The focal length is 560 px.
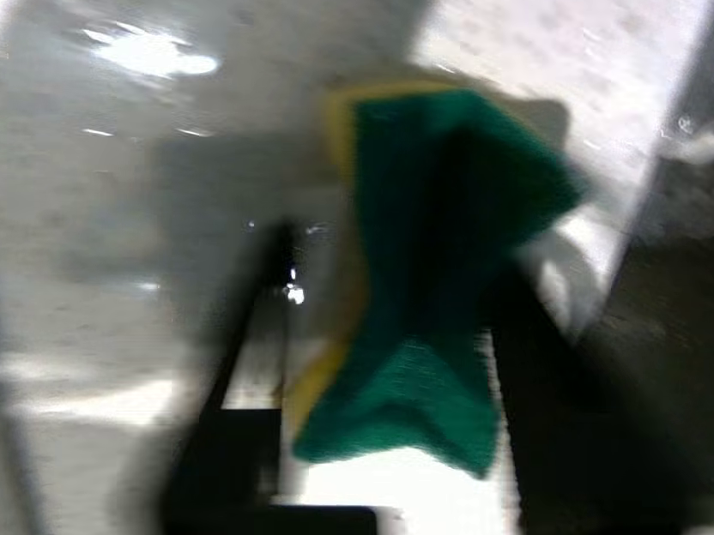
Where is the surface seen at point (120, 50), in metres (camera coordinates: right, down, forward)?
(-0.050, -0.046, 0.115)

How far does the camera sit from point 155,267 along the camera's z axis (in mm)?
145

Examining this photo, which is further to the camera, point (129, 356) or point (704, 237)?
point (704, 237)

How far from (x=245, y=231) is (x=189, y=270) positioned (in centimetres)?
1.9

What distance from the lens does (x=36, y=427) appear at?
0.169 metres

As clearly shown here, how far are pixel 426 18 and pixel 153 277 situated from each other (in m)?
0.093

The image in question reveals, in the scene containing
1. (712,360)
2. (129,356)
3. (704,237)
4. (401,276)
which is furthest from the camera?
(704,237)

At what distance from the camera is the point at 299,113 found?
13.0cm

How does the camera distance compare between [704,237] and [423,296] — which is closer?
[423,296]

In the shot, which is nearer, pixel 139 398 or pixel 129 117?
pixel 129 117

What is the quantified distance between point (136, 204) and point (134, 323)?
37 mm

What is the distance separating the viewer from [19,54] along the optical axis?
0.364 feet

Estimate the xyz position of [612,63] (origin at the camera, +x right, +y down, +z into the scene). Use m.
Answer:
(0.062, -0.049, 0.137)

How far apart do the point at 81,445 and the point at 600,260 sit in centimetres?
16.9

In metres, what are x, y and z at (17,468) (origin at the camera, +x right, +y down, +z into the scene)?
(-0.105, 0.063, 0.169)

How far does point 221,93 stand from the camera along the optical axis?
124 mm

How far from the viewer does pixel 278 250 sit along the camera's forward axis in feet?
0.469

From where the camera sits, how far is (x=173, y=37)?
4.56 inches

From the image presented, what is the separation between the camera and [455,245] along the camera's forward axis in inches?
4.34

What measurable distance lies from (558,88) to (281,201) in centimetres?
7.4

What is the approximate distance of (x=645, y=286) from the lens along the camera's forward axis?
36.0cm

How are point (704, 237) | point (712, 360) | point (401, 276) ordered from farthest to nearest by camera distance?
point (704, 237) > point (712, 360) > point (401, 276)

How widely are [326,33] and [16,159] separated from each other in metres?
0.075
